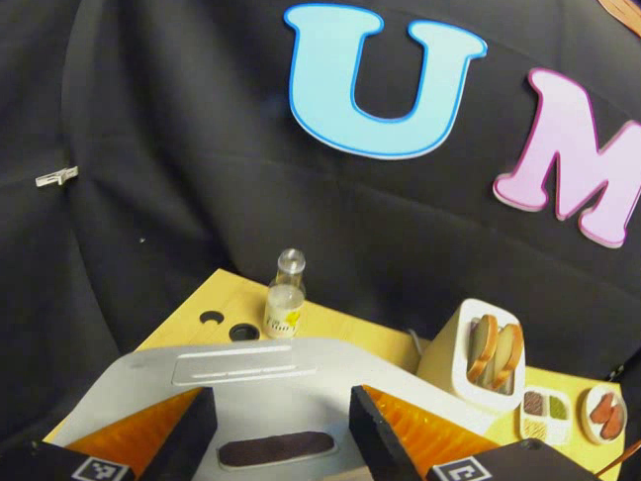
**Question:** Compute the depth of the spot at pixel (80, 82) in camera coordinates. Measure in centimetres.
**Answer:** Depth: 44.7 cm.

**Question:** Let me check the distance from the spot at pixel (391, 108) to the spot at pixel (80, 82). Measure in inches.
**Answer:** Estimated: 24.7 in.

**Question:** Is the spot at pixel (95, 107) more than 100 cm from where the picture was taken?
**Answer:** no

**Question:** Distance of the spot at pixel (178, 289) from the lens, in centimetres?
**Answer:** The camera is 72.4 cm from the spot at pixel (178, 289).

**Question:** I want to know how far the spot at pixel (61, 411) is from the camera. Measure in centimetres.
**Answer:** Close to 61.2 cm.

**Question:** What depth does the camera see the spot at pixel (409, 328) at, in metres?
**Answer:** Its depth is about 0.610 m.

